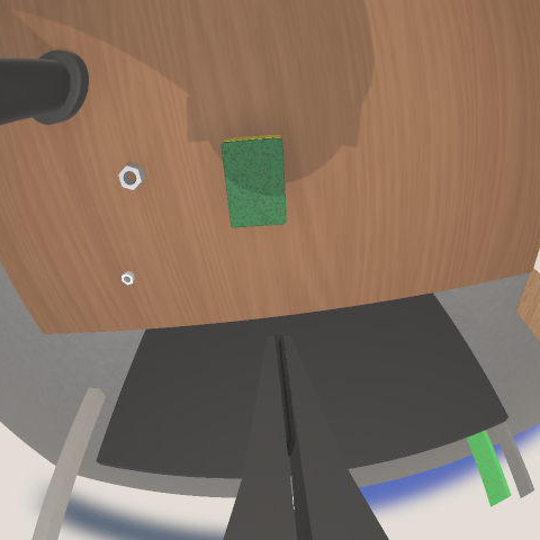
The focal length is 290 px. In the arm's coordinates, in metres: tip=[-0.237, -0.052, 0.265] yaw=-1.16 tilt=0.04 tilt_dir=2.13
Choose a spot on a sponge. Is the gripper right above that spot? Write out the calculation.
Sponge: at (254, 180)
Going straight down, the gripper lands at: (267, 186)
Offset right in the image ≈ -0.014 m
Offset up in the image ≈ 0.006 m
Image right, in the arm's axes = (cos(yaw), sin(yaw)) = (cos(-1.16), sin(-1.16)) = (0.399, -0.917)
Image up, in the arm's axes = (-sin(yaw), cos(yaw)) = (0.917, 0.399)
Move = offset right · image right + offset up · image up = -0.014 · (0.399, -0.917) + 0.006 · (0.917, 0.399) = (0.000, 0.015) m
New position = tip + move = (-0.237, -0.052) + (0.000, 0.015) = (-0.237, -0.037) m
Distance to move = √(0.000² + 0.015²) = 0.015 m
Lined up (within 0.02 m)? 0.015 < 0.02, so yes
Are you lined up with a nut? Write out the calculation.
Nut: at (126, 178)
Going straight down, the gripper lands at: (267, 186)
Offset right in the image ≈ -0.161 m
Offset up in the image ≈ 0.007 m
Image right, in the arm's axes = (cos(yaw), sin(yaw)) = (cos(-1.16), sin(-1.16)) = (0.399, -0.917)
Image up, in the arm's axes = (-sin(yaw), cos(yaw)) = (0.917, 0.399)
Move = offset right · image right + offset up · image up = -0.161 · (0.399, -0.917) + 0.007 · (0.917, 0.399) = (-0.058, 0.150) m
New position = tip + move = (-0.237, -0.052) + (-0.058, 0.150) = (-0.295, 0.098) m
Distance to move = √((-0.058)² + 0.150²) = 0.161 m
Lined up (within 0.02 m)? 0.161 ≥ 0.02, so no
